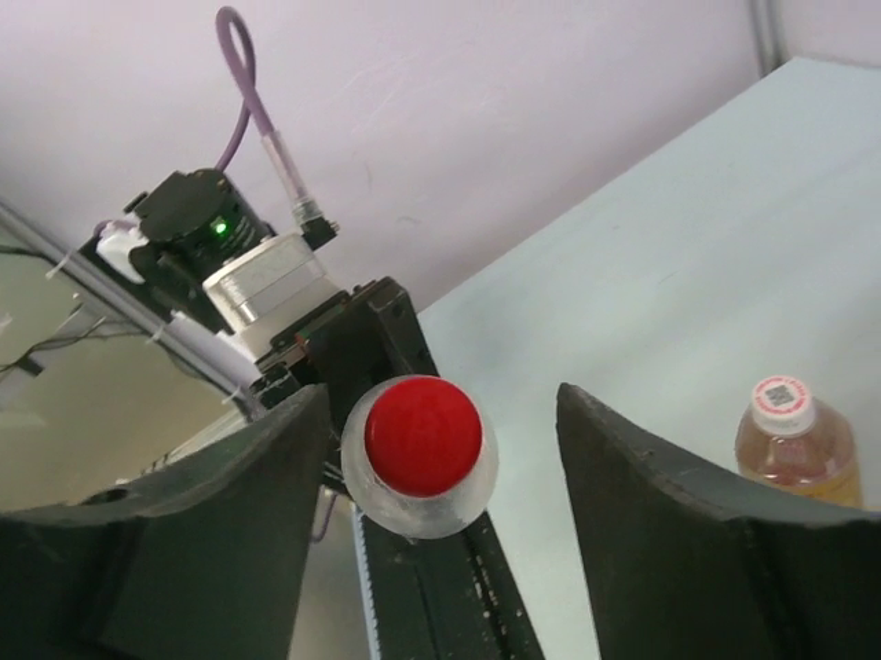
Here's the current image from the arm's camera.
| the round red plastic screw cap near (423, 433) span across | 3 cm. |
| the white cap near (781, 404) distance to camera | 29 cm. |
